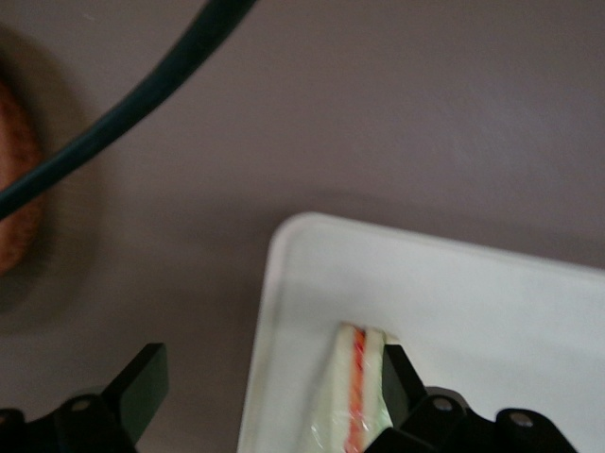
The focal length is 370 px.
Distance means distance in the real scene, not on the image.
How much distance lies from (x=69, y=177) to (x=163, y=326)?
156mm

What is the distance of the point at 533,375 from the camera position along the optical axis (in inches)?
10.36

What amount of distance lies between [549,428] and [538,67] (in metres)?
0.232

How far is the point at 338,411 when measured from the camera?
25.8cm

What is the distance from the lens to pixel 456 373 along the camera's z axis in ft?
0.903

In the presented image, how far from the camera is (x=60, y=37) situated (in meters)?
0.307

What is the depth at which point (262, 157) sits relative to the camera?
0.285 meters

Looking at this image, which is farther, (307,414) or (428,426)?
(307,414)

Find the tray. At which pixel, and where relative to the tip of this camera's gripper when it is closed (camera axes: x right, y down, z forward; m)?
[474,302], offset (0.135, -0.001, 0.101)

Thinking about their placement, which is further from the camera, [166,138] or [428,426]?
[166,138]

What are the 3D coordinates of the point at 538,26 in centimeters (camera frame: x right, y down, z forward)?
(15.0, -13.2, 23.5)

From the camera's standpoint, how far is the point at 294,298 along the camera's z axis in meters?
0.293

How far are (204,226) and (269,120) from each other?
102 millimetres

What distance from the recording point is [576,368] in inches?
10.10

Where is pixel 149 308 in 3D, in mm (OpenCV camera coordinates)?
(-139, 69, 327)

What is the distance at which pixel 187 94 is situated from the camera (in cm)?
29.1

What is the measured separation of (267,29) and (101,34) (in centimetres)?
14.3

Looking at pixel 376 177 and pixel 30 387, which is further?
pixel 30 387
